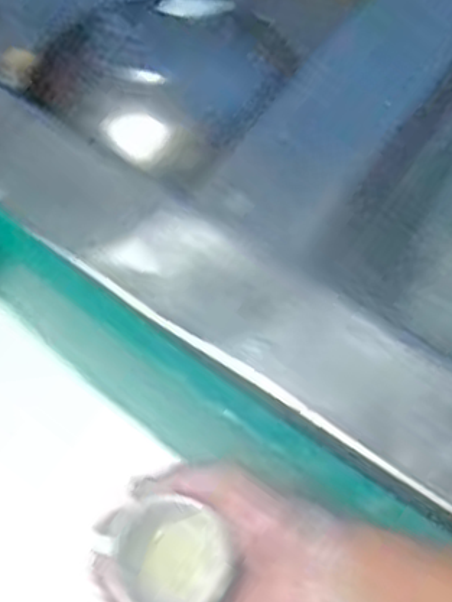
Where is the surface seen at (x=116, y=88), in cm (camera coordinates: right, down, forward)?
(-10.8, -20.9, 93.7)

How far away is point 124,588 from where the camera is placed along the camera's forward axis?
1.700 feet

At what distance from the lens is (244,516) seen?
51.3cm

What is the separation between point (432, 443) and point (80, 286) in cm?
26.3

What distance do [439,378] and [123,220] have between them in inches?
10.41

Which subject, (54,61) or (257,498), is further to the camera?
(54,61)

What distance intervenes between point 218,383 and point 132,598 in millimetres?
156

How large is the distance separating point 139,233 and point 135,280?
40 mm

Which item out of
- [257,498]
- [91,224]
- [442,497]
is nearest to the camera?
[257,498]

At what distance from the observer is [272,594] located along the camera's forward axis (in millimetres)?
503

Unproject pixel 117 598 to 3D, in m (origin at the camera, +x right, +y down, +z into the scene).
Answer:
(-0.057, 0.157, 0.519)

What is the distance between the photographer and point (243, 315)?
2.233 feet

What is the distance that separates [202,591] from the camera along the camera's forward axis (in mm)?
517

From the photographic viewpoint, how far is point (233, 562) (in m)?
0.523

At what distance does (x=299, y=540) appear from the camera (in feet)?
1.655

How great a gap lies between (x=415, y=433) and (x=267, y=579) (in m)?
0.186

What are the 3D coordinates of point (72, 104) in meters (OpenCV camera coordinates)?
(-0.149, -0.192, 0.931)

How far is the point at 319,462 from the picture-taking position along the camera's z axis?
603 mm

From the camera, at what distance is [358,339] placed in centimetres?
66.6

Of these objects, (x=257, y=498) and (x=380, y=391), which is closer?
(x=257, y=498)

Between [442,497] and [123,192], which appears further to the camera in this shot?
[123,192]

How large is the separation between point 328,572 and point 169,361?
19.1 cm

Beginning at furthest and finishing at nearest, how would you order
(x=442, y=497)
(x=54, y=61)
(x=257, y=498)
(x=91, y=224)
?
1. (x=54, y=61)
2. (x=91, y=224)
3. (x=442, y=497)
4. (x=257, y=498)
